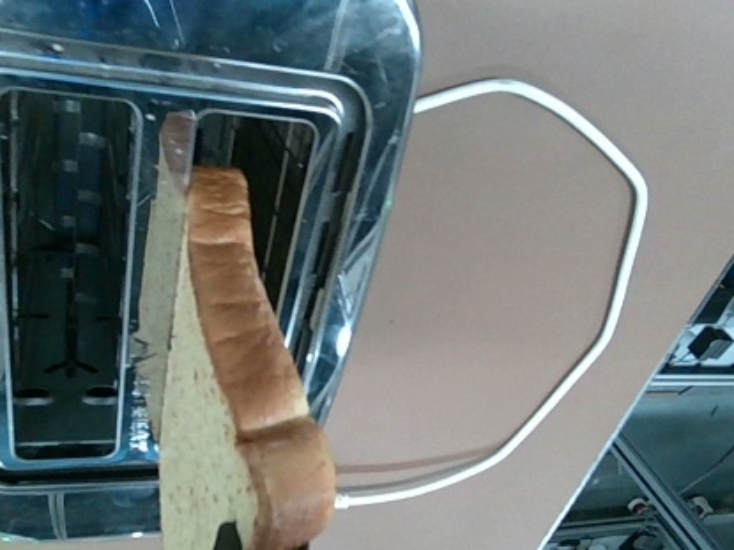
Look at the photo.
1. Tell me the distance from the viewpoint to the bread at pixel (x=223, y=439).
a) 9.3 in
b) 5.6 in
b
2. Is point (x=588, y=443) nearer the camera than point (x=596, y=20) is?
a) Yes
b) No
b
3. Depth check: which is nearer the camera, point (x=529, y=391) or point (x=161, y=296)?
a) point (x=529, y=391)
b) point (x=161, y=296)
b
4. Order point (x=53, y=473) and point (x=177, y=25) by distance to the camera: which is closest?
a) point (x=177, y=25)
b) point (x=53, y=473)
a
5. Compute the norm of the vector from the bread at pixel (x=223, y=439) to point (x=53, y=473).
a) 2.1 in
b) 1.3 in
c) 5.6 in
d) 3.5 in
c
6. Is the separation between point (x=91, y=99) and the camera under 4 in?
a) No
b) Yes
a
